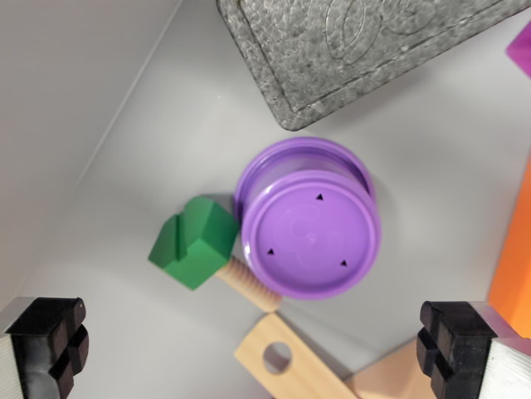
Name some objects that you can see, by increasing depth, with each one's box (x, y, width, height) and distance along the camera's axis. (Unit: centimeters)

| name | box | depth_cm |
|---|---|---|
| gray embossed metal box | [217, 0, 314, 131] | 13.6 |
| purple plastic cup | [234, 137, 147, 162] | 14.2 |
| green toy block | [149, 197, 90, 92] | 14.7 |
| wooden block with hole | [345, 340, 91, 59] | 18.7 |
| wooden block with hole | [235, 313, 122, 86] | 18.8 |

